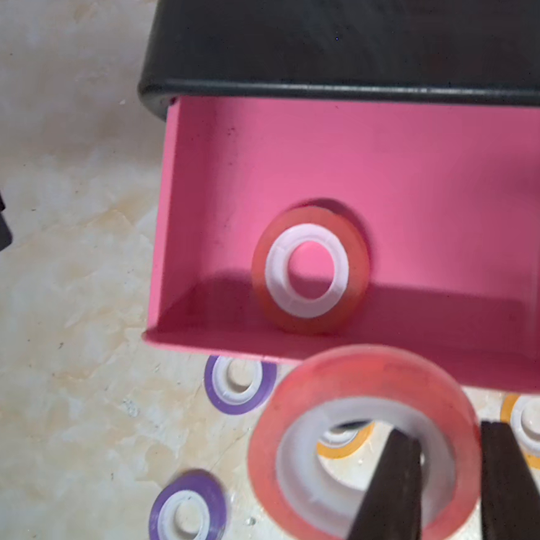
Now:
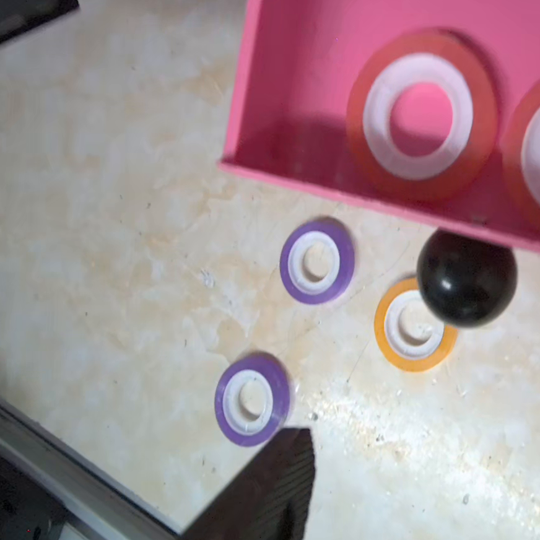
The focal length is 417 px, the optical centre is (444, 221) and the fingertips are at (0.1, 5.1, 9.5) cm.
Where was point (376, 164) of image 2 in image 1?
[279, 309]
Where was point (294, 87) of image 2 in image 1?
[203, 256]
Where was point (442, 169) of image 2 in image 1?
[332, 307]
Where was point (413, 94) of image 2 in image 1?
[302, 250]
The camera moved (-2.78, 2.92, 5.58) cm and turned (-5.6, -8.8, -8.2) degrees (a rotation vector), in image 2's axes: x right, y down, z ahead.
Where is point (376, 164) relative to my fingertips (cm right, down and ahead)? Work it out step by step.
Same point in image 1: (279, 309)
Lens distortion: small, but non-square pixels can throw off triangulation
Estimated depth ≈ 15.5 cm
Right of the camera = (x - centre x) · depth / focal length = (376 - 444) · 15.5 / 417 = -2.5 cm
Down from the camera = (y - centre y) · depth / focal length = (164 - 221) · 15.5 / 417 = -2.1 cm
From the fingertips = (right, down, depth) - fingertips = (-2.5, -2.1, 15.5) - (0.1, 5.1, 9.5) = (-2.6, -7.2, 6.0) cm
Between the fingers? no
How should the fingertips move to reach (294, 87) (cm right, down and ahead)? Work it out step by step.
Same point in image 1: (203, 256)
Lens distortion: small, but non-square pixels can throw off triangulation
Estimated depth ≈ 15.9 cm
Right of the camera ≈ -5.8 cm
Down from the camera ≈ -4.8 cm
From the fingertips = (right, down, depth) - fingertips = (-5.8, -4.8, 15.9) - (0.1, 5.1, 9.5) = (-5.9, -9.9, 6.4) cm
Between the fingers? no
